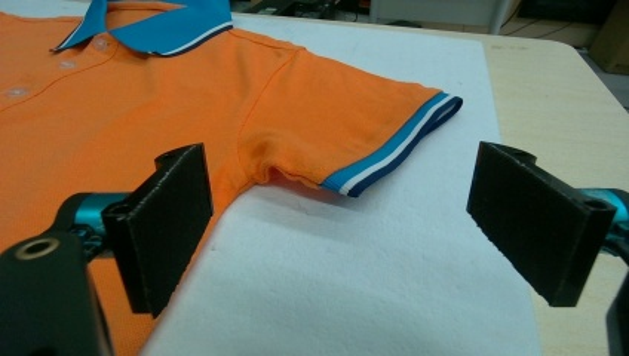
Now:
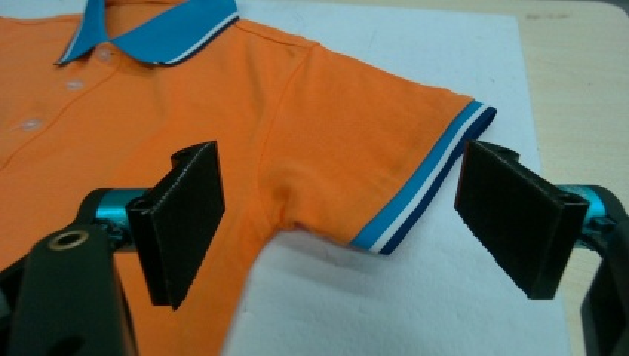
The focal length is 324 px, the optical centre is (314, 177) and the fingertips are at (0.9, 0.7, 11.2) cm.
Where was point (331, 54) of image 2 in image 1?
[315, 56]
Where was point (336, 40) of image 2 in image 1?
[320, 47]
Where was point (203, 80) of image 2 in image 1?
[194, 70]
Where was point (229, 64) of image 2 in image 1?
[219, 59]
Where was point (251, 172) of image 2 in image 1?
[232, 137]
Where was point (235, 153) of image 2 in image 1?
[218, 123]
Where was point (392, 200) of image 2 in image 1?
[364, 158]
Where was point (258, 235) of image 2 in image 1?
[234, 184]
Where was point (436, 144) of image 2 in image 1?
[407, 122]
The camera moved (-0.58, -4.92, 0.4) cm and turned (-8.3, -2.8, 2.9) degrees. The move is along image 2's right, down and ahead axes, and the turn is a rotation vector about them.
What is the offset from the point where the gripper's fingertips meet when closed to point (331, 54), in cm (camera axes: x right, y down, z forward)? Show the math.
Same point in image 1: (315, 56)
Lens distortion: small
With the camera's turn undone = (315, 56) rotated by (8.3, 2.8, -2.9) degrees = (324, -1)
Parallax in y = -1 − 54 = -55 px
Pixels from centre = -1 − 177 = -178 px
Depth = (focal length × move down − pixels from centre × move ahead) / parallax = (324 × (-4.92) − (-178) × 0.4) / (-55) = (-1594.08 − (-71.2)) / (-55) = -1522.88 / (-55) = 27.7 cm
Right of the camera = (x − centre x) × depth / focal length = (331 − 314) × 27.7 / 324 = 1.5 cm
Down from the camera = (y − centre y) × depth / focal length = (54 − 177) × 27.7 / 324 = -10.5 cm
From the fingertips = (right, down, depth) − fingertips = (1.5, -10.5, 27.7) − (0.9, 0.7, 11.2) = (0.6, -11.2, 16.5) cm
Would closing now pinch that exact spot? no
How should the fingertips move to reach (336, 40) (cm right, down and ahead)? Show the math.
Same point in image 1: (320, 47)
Lens distortion: small
With the camera's turn undone = (320, 47) rotated by (8.3, 2.8, -2.9) degrees = (329, -12)
Parallax in y = -12 − 40 = -52 px
Pixels from centre = -12 − 177 = -189 px
Depth = (focal length × move down − pixels from centre × move ahead) / parallax = (324 × (-4.92) − (-189) × 0.4) / (-52) = (-1594.08 − (-75.6)) / (-52) = -1518.48 / (-52) = 29.2 cm
Right of the camera = (x − centre x) × depth / focal length = (336 − 314) × 29.2 / 324 = 2.0 cm
Down from the camera = (y − centre y) × depth / focal length = (40 − 177) × 29.2 / 324 = -12.3 cm
From the fingertips = (right, down, depth) − fingertips = (2.0, -12.3, 29.2) − (0.9, 0.7, 11.2) = (1.1, -13.0, 18.0) cm
Would closing now pinch that exact spot? no
